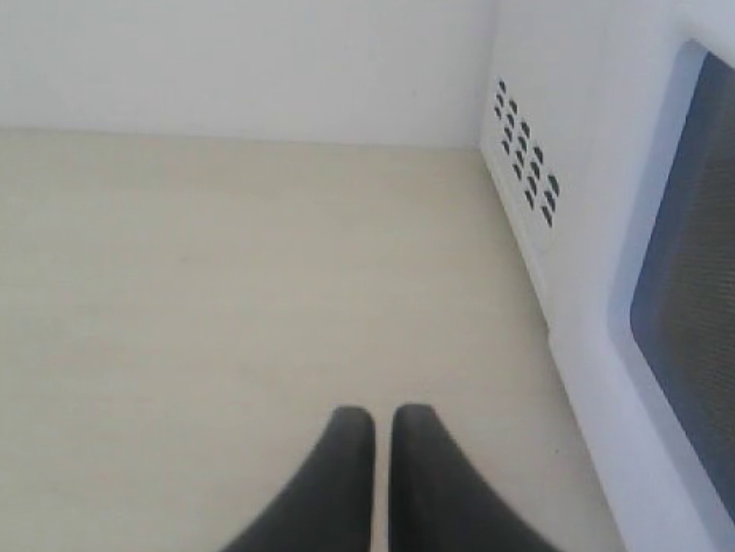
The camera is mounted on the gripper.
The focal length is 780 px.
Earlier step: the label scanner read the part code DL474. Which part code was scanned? DL474
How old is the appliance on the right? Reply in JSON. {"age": null, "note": "can't tell from the photo"}
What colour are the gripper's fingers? The gripper's fingers are black.
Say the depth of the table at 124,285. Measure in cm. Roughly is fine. Approx. 50 cm
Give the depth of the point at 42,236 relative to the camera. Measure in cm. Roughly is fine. Approx. 55 cm
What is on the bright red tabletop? The tabletop is pale beige, not red.
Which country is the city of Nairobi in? Kenya
